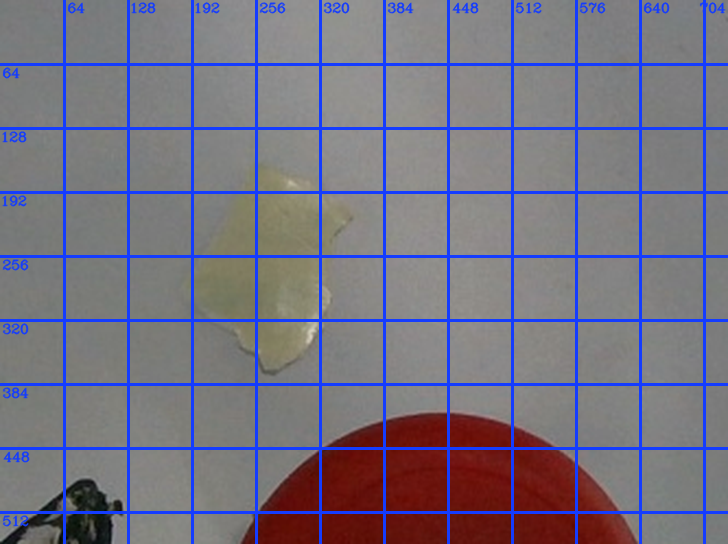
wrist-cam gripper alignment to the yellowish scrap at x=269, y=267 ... 1.2 in left, 0.0 in up
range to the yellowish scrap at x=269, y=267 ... 5.9 in
